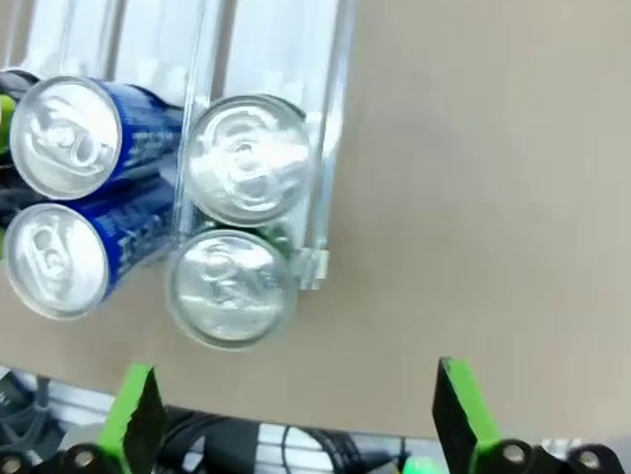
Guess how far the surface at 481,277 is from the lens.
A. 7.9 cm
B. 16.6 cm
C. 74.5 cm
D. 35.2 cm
D.
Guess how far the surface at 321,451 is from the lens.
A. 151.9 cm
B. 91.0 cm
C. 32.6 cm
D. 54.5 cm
D.
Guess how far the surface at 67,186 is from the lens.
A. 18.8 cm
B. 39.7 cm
A.
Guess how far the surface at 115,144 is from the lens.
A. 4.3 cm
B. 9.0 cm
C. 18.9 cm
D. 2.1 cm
C.
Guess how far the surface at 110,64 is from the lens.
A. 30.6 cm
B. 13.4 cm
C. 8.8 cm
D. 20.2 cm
A.
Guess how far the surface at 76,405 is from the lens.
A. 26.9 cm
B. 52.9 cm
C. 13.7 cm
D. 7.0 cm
B.
